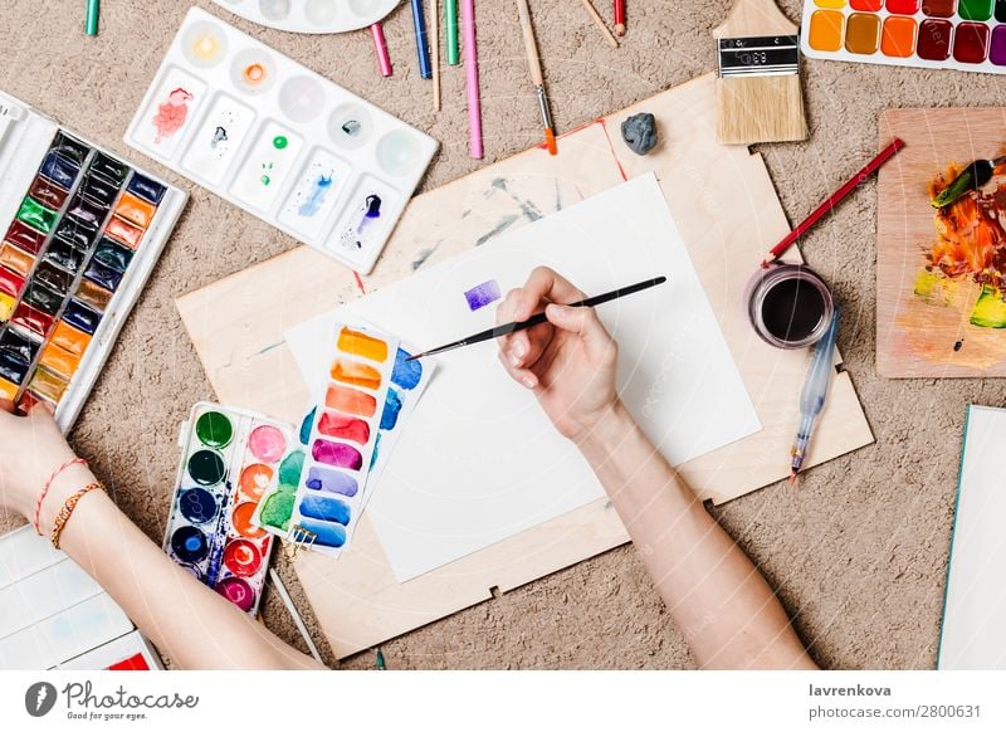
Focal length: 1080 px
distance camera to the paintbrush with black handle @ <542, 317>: 79 cm.
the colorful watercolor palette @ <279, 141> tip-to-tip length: 21 cm.
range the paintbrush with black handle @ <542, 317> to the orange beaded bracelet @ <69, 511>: 38 cm.
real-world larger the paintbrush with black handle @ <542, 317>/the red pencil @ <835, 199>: The paintbrush with black handle.
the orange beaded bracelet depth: 80 cm.
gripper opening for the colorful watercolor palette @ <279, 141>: 11 cm.
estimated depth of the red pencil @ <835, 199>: 82 cm.
